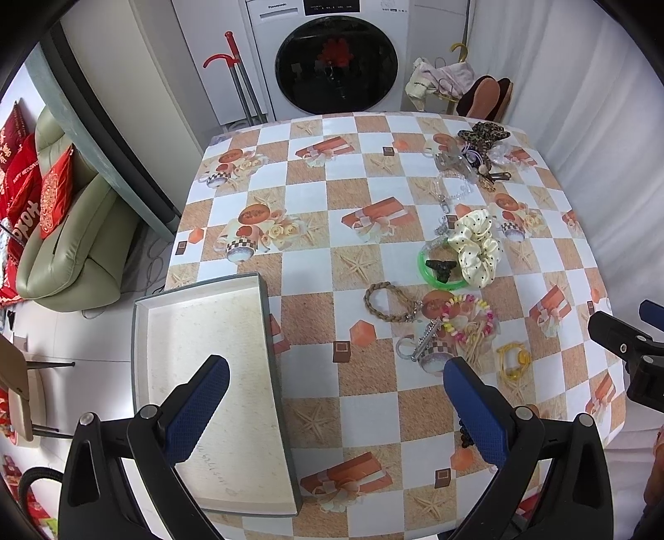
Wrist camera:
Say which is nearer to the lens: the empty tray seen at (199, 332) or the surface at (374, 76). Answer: The empty tray seen at (199, 332).
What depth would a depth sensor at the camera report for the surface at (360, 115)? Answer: 17.7 in.
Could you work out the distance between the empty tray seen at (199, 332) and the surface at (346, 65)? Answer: 40.8 in.
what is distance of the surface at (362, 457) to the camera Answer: 9.4 in.
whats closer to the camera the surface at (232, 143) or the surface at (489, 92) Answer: The surface at (232, 143).
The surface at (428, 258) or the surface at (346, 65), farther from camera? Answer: The surface at (346, 65).
